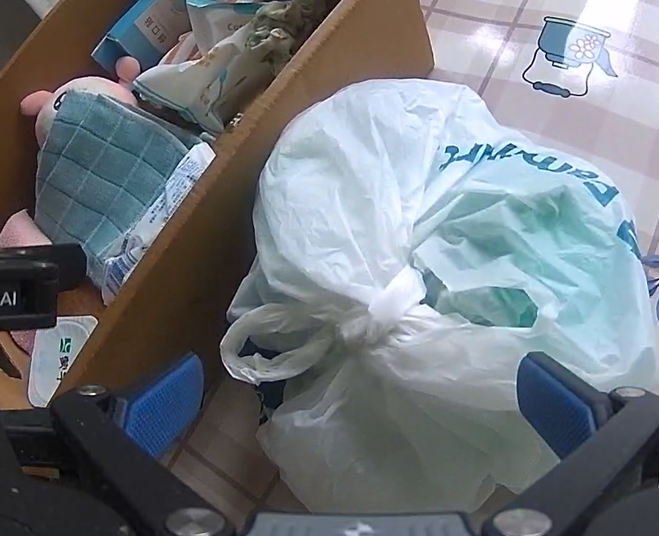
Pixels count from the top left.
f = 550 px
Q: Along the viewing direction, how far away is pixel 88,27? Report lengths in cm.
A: around 46.5cm
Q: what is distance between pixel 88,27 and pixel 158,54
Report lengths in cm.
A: around 7.7cm
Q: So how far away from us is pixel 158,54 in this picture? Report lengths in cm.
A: around 49.5cm
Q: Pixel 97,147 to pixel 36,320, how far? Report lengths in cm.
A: around 28.9cm
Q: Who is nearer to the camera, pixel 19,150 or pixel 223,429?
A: pixel 223,429
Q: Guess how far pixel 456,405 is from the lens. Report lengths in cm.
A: around 20.7cm
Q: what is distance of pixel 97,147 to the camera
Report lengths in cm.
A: around 42.9cm
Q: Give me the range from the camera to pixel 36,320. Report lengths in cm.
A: around 18.1cm
